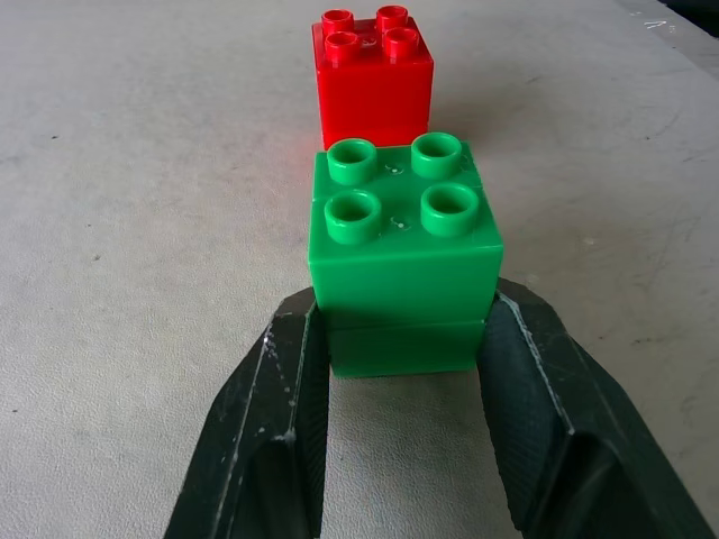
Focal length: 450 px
How much distance separates the camera from the point at 157,133, in meters? 0.160 m
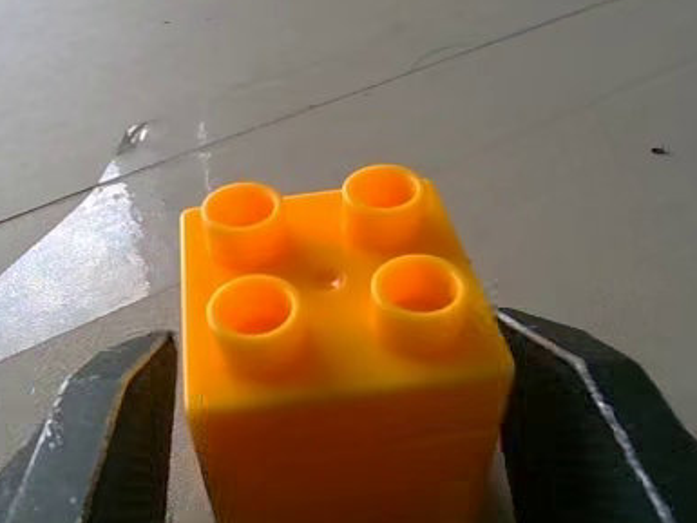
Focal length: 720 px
How much distance separates the camera from the point at 522,107, in meters? 0.167 m
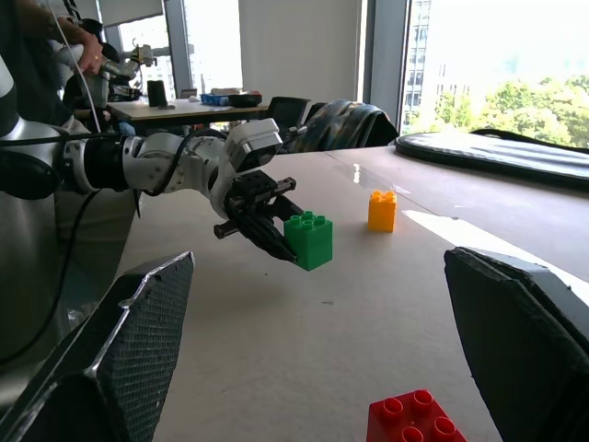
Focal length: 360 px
How much distance separates the camera from the point at 336,177, in meters? 0.652 m
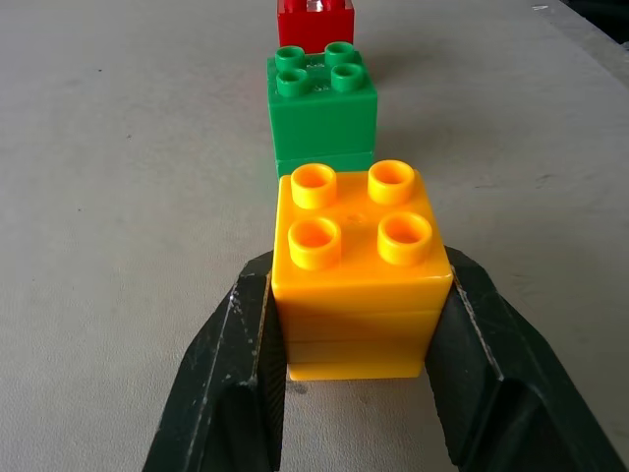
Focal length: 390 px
How much distance separates the camera from the point at 452,120, in meters? 0.157 m
